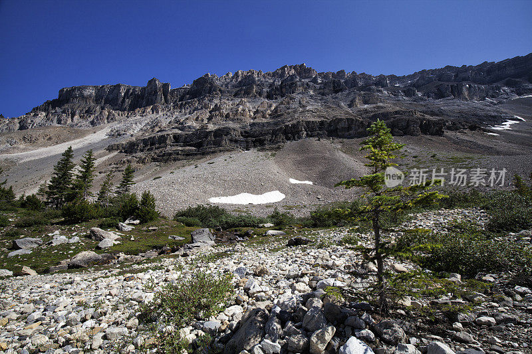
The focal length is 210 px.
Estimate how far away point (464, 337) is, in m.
3.221
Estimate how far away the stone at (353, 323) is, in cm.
352.9
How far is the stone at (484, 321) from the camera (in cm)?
358.0
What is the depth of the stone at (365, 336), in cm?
319.9
